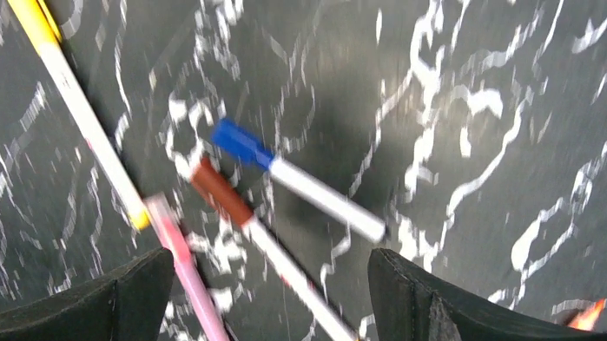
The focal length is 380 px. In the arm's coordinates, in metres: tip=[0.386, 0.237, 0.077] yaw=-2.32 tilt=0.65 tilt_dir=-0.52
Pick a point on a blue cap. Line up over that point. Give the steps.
Blue cap: pixel (232, 138)
Going straight down, the gripper lands at: (291, 217)
Offset right in the image ≈ -0.027 m
Offset up in the image ≈ 0.043 m
Image right, in the arm's axes = (cos(yaw), sin(yaw)) = (cos(-2.32), sin(-2.32)) = (-0.681, -0.732)
Image up, in the arm's axes = (-sin(yaw), cos(yaw)) = (0.732, -0.681)
Move = offset right · image right + offset up · image up = -0.027 · (-0.681, -0.732) + 0.043 · (0.732, -0.681) = (0.050, -0.010) m
New position = tip + move = (0.386, 0.237) + (0.050, -0.010) = (0.436, 0.227) m
Distance to move = √(0.050² + (-0.010)²) = 0.051 m
Lined up already (within 0.02 m)? 0.051 ≥ 0.02, so no
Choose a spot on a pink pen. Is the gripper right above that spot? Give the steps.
Pink pen: pixel (163, 219)
Going straight down, the gripper lands at: (291, 217)
Offset right in the image ≈ -0.069 m
Offset up in the image ≈ -0.002 m
Image right, in the arm's axes = (cos(yaw), sin(yaw)) = (cos(-2.32), sin(-2.32)) = (-0.681, -0.732)
Image up, in the arm's axes = (-sin(yaw), cos(yaw)) = (0.732, -0.681)
Move = offset right · image right + offset up · image up = -0.069 · (-0.681, -0.732) + (-0.002) · (0.732, -0.681) = (0.046, 0.052) m
New position = tip + move = (0.386, 0.237) + (0.046, 0.052) = (0.432, 0.289) m
Distance to move = √(0.046² + 0.052²) = 0.069 m
Lined up (within 0.02 m)? 0.069 ≥ 0.02, so no
